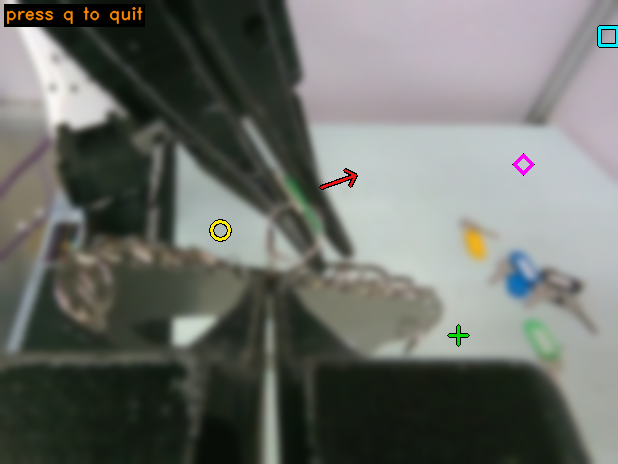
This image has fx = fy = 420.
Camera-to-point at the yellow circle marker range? 518 millimeters
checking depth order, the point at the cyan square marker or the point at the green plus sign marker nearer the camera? The point at the green plus sign marker
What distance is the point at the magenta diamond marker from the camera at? 716 millimeters
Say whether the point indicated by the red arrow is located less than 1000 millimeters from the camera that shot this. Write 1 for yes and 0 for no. 1
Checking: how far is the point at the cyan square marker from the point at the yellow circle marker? 714 millimeters
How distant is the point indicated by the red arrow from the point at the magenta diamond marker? 298 millimeters
